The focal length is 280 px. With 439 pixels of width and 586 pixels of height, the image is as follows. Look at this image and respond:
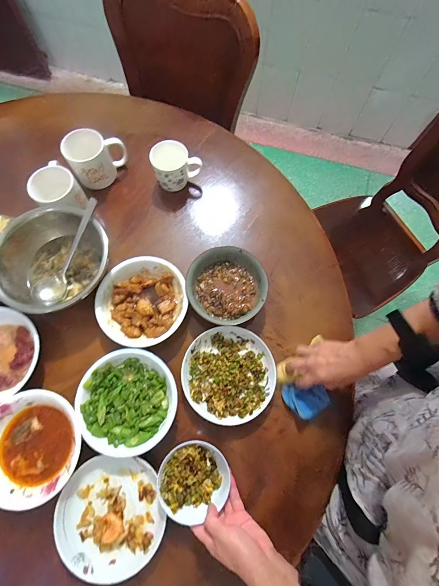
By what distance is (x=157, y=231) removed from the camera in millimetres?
687

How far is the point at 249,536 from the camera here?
0.401 meters

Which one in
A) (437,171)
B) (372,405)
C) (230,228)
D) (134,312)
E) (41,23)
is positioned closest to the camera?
(372,405)

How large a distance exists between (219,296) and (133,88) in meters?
0.845

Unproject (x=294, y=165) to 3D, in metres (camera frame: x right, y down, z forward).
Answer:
(0.506, -0.859, 1.893)

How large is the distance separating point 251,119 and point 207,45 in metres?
1.311

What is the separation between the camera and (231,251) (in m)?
0.594

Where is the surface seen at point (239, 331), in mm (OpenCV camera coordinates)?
(41, 78, 566)

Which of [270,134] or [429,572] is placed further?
[270,134]

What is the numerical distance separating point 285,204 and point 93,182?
46.3 cm

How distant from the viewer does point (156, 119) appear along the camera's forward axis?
31.72 inches

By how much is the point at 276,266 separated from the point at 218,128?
440 mm

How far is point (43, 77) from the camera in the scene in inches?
78.45

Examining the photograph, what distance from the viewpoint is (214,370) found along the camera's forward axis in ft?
1.795

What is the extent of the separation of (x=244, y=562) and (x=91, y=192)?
0.759 metres

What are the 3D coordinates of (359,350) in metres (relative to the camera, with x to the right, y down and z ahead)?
(0.226, 0.093, 0.450)

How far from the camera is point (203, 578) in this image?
1.562 feet

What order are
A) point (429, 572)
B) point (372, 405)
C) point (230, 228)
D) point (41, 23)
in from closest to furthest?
1. point (429, 572)
2. point (372, 405)
3. point (230, 228)
4. point (41, 23)

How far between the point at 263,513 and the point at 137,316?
43.0 cm

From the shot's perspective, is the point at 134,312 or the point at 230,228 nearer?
the point at 134,312

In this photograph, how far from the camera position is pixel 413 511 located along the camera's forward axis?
26.6 centimetres

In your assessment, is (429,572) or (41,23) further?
(41,23)

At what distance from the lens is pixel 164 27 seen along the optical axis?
79.7 centimetres
